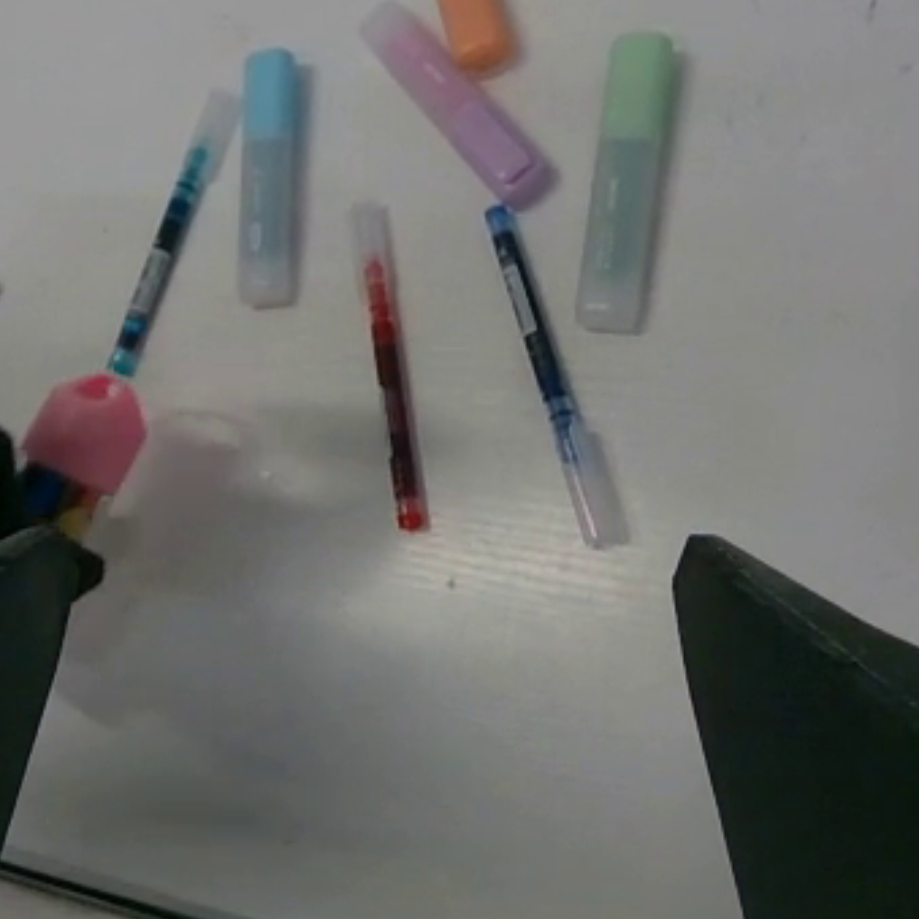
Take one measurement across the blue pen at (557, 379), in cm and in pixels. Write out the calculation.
Actual size ≈ 14.0 cm
Endpoints: (505, 207), (608, 543)
Size in pixels = √((608 − 505)² + (543 − 207)²) = 351 px
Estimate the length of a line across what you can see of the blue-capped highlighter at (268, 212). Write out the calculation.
Actual size ≈ 11.6 cm
Endpoints: (266, 305), (272, 50)
Size in pixels = √((272 − 266)² + (305 − 50)²) = 255 px
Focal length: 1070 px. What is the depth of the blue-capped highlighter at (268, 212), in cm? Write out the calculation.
Depth = focal length × actual size / size in pixels = 1070 × 11.6 / 255 = 48.7 cm
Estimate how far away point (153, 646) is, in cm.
44.4
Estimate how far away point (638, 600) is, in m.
0.374
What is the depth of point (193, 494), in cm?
45.4
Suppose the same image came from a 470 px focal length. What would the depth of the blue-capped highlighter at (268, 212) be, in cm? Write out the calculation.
Depth = focal length × actual size / size in pixels = 470 × 11.6 / 255 = 21.4 cm
